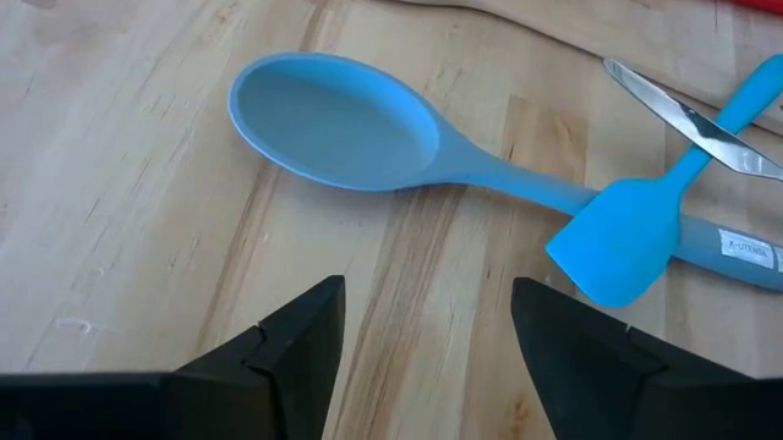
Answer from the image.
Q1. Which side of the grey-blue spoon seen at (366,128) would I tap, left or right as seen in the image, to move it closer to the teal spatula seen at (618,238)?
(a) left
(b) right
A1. a

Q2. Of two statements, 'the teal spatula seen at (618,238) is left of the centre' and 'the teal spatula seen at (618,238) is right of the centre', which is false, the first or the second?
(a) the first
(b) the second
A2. a

